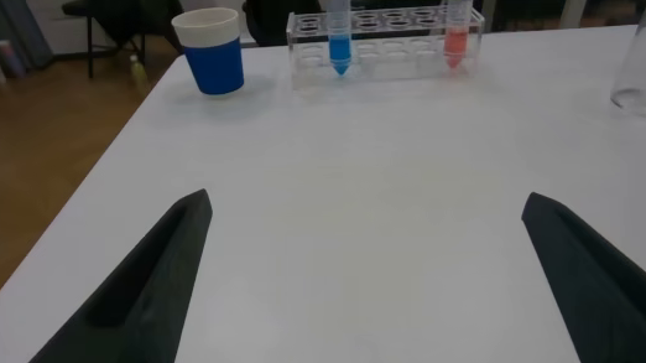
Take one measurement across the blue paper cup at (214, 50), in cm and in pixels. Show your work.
Physical size ≈ 6.5 cm
Endpoints: (185, 53), (240, 49)
Apparent size = √((240 - 185)² + (53 - 49)²) = 55 px
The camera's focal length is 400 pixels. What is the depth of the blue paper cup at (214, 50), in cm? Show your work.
Depth = focal length × physical size / apparent size = 400 × 6.5 / 55 = 47.3 cm
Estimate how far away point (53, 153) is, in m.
1.824
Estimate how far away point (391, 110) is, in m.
0.461
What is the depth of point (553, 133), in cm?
41.0
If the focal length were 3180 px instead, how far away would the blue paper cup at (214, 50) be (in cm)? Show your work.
Depth = focal length × physical size / apparent size = 3180 × 6.5 / 55 = 375.8 cm
